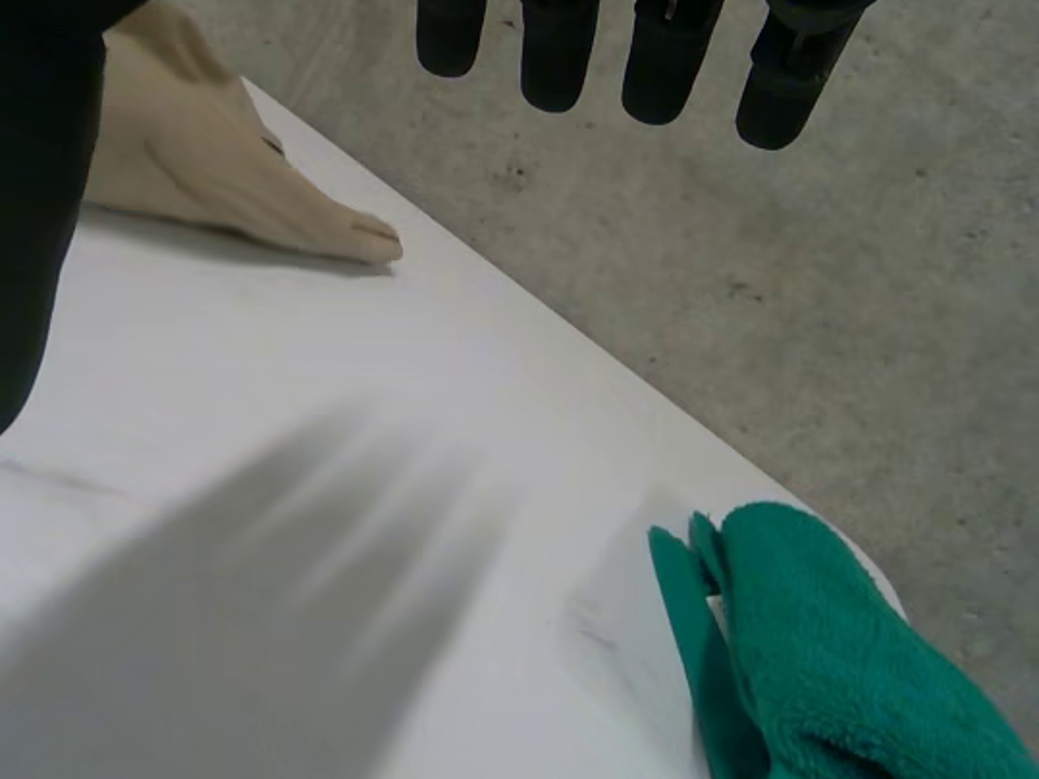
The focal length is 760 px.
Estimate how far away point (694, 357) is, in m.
0.639
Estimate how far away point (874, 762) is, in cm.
23.6
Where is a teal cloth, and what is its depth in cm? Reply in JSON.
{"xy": [843, 731], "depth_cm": 23.8}
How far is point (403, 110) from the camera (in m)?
0.667
